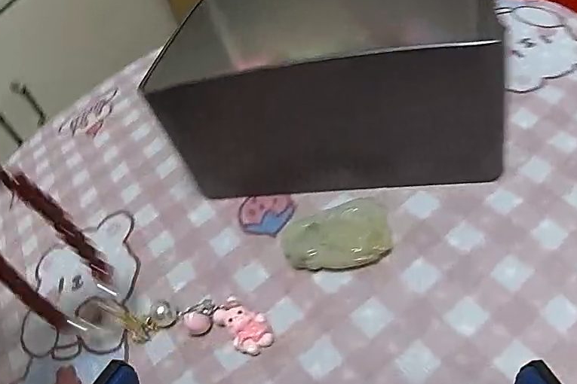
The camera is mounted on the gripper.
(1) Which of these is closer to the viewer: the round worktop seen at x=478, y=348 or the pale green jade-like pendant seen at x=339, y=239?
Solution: The round worktop is closer.
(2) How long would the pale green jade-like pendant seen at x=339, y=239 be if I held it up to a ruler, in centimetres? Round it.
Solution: Around 4 centimetres long.
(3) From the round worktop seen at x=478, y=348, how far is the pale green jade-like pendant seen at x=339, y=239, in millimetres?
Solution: The distance is about 67 millimetres.
